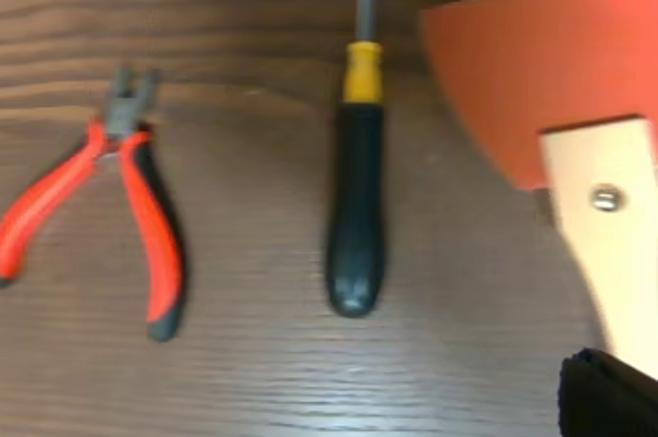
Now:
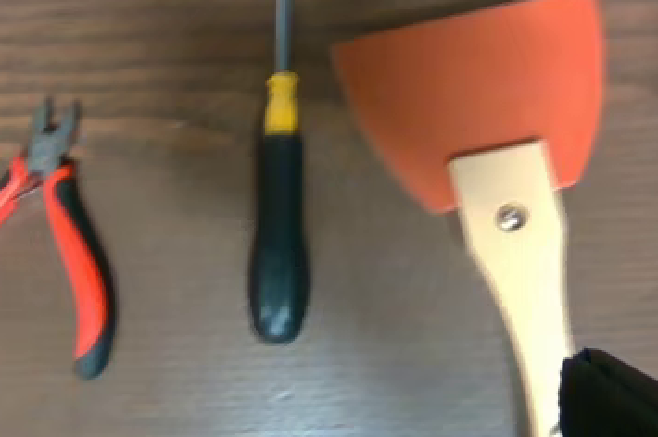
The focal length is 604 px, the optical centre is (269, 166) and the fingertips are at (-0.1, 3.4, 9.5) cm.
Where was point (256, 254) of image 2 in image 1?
[332, 225]
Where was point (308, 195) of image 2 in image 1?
[388, 167]
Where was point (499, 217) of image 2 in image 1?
[593, 197]
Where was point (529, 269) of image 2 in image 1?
[624, 254]
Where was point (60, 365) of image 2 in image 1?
[133, 327]
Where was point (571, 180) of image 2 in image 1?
out of view
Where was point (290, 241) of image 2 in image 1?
[367, 214]
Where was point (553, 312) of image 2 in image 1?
[649, 300]
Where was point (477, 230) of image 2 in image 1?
[568, 210]
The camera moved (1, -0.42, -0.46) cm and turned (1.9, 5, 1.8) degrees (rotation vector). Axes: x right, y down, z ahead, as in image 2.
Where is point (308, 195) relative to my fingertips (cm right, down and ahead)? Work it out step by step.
In image 1: (388, 167)
Lens distortion: small
Corrected for the turn = (388, 167) rotated by (-1.9, -5, -1.8) degrees = (334, 184)
Parallax in x = 334 - 308 = 26 px
Pixels from centre = 334 - 269 = 65 px
Depth = (focal length * move right - pixels from centre * move ahead) / parallax = (604 * 1 - 65 * (-0.46)) / 26 = (604 - (-29.9)) / 26 = 633.9 / 26 = 24.4 cm
Right of the camera = (x - centre x) * depth / focal length = (308 - 269) * 24.4 / 604 = 1.6 cm
Down from the camera = (y - centre y) * depth / focal length = (195 - 166) * 24.4 / 604 = 1.2 cm
From the fingertips = (right, down, depth) - fingertips = (1.6, 1.2, 24.4) - (-0.1, 3.4, 9.5) = (1.7, -2.2, 14.9) cm
Between the fingers? no
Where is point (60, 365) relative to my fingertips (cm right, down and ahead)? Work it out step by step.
In image 1: (133, 327)
Lens distortion: small, but the parallax is too slight for a reliable depth
Estimated depth ~ 24.2 cm
Right of the camera = (x - centre x) * depth / focal length = (60 - 269) * 24.2 / 604 = -8.4 cm
Down from the camera = (y - centre y) * depth / focal length = (365 - 166) * 24.2 / 604 = 8.0 cm
From the fingertips = (right, down, depth) - fingertips = (-8.4, 8.0, 24.2) - (-0.1, 3.4, 9.5) = (-8.3, 4.6, 14.7) cm
Between the fingers? no
